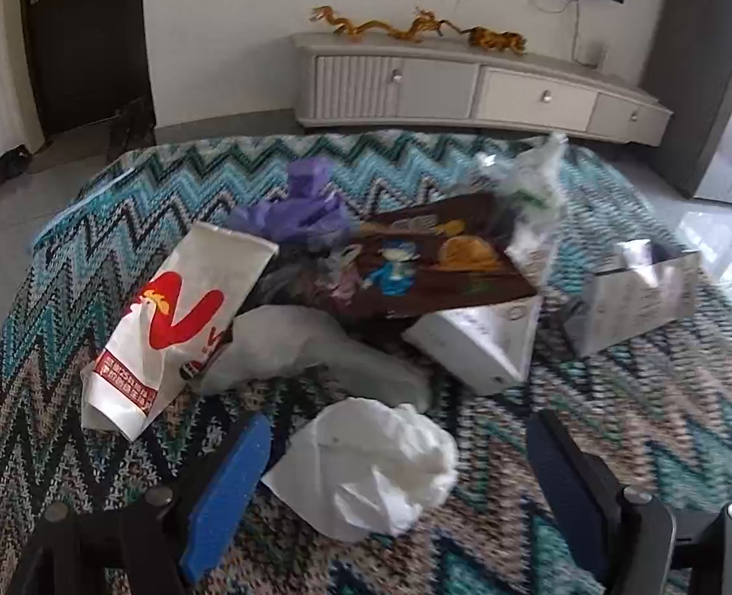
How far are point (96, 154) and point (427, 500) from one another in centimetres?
200.1

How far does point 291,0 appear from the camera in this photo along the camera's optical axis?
113.9 cm

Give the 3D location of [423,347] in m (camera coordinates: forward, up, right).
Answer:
(0.185, -0.024, 0.027)

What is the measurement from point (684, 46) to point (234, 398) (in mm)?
2411

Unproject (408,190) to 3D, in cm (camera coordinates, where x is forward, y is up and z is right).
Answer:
(32.4, 9.1, 3.5)

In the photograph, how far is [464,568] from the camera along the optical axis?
0.131m

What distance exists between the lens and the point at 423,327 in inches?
6.96

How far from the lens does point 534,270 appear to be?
198 millimetres

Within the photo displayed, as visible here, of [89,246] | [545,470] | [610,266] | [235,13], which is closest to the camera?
[545,470]

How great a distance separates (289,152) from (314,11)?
1148mm

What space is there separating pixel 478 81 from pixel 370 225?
1.371 meters

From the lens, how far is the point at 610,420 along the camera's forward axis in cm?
18.1

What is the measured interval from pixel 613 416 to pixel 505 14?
1.769 m

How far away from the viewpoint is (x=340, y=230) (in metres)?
0.213

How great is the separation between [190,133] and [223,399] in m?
1.595

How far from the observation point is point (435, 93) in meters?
1.290

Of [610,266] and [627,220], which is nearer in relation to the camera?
[610,266]

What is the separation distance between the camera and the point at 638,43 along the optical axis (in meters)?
1.427

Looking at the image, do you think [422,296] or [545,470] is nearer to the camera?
[545,470]

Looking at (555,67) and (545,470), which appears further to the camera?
(555,67)

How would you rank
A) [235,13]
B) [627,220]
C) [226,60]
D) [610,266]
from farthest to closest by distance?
1. [226,60]
2. [235,13]
3. [627,220]
4. [610,266]

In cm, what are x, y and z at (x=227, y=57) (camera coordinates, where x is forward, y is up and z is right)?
(126.2, 92.5, -55.3)

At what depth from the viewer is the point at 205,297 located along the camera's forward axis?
19.8cm
